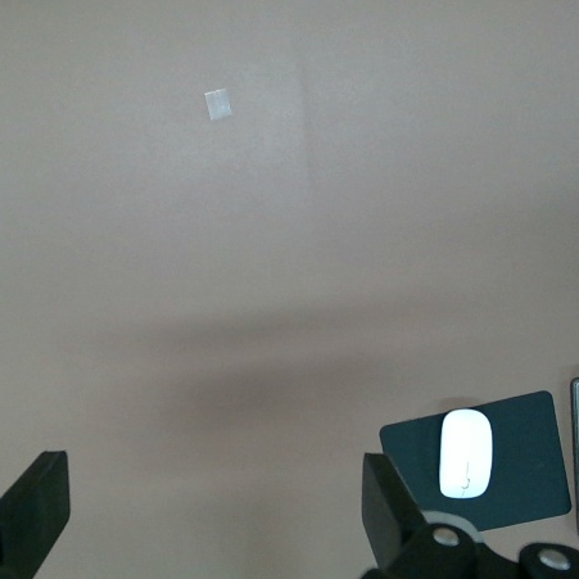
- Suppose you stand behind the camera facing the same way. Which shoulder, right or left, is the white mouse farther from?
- Left
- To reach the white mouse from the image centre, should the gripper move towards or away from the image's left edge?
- Away from
